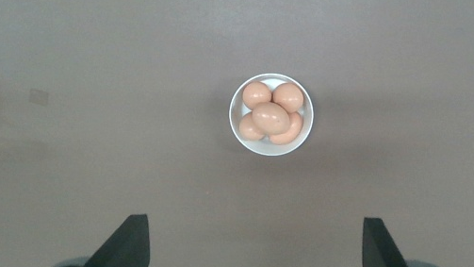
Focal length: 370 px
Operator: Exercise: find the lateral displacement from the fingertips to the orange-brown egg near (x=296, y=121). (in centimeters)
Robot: 3.3 right
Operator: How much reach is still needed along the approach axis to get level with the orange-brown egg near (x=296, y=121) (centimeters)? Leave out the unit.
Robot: 35.6
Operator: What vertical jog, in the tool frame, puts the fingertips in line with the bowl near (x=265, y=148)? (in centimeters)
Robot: 6.1 down
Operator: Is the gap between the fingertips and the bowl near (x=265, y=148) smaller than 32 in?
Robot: yes
